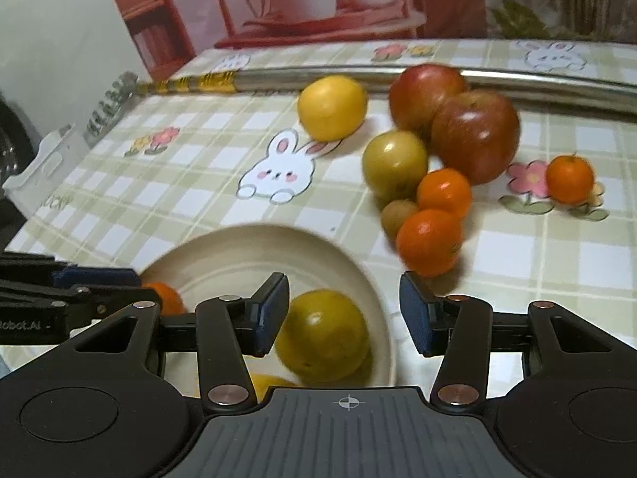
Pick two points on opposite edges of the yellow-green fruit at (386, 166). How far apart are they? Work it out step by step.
True size ≈ 4.5 cm
Opposite edges: (362, 170), (428, 160)
Size in pixels = sqrt((428 - 362)^2 + (170 - 160)^2) = 67 px
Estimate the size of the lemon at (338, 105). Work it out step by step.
True size ≈ 6.2 cm
Opposite edges: (300, 122), (366, 93)
Size in pixels = sqrt((366 - 300)^2 + (122 - 93)^2) = 72 px
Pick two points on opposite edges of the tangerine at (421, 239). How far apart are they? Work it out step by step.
True size ≈ 3.6 cm
Opposite edges: (398, 233), (459, 250)
Size in pixels = sqrt((459 - 398)^2 + (250 - 233)^2) = 63 px
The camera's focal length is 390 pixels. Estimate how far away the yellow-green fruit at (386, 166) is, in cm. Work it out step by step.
Depth = focal length * true size / size in pixels = 390 * 4.5 / 67 = 26.2 cm
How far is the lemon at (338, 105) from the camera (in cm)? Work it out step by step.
Depth = focal length * true size / size in pixels = 390 * 6.2 / 72 = 33.6 cm
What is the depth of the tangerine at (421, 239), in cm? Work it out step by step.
Depth = focal length * true size / size in pixels = 390 * 3.6 / 63 = 22.3 cm
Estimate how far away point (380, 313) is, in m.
0.187
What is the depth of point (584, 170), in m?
0.218
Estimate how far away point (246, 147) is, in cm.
38.0
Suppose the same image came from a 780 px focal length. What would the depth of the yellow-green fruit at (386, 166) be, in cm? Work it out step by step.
Depth = focal length * true size / size in pixels = 780 * 4.5 / 67 = 52.4 cm
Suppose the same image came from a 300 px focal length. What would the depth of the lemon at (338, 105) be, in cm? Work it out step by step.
Depth = focal length * true size / size in pixels = 300 * 6.2 / 72 = 25.8 cm
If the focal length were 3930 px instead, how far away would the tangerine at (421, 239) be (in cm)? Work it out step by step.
Depth = focal length * true size / size in pixels = 3930 * 3.6 / 63 = 224.6 cm
